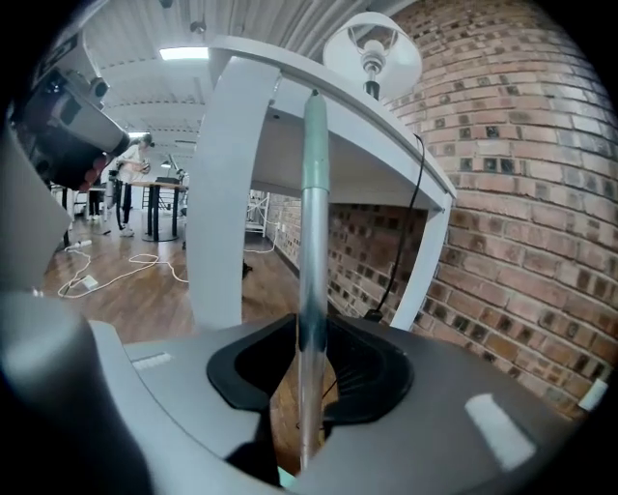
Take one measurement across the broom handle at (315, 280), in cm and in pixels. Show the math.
Actual size ≈ 1.8 cm
Opposite edges: (299, 280), (326, 281)
Size in pixels = sqrt((326 - 299)^2 + (281 - 280)^2) = 27 px
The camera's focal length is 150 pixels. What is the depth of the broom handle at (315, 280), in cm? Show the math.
Depth = focal length * actual size / size in pixels = 150 * 1.8 / 27 = 10.0 cm
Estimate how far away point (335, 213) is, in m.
0.898
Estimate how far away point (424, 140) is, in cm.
41.1
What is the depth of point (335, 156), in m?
0.203
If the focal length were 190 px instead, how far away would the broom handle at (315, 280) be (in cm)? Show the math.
Depth = focal length * actual size / size in pixels = 190 * 1.8 / 27 = 12.7 cm
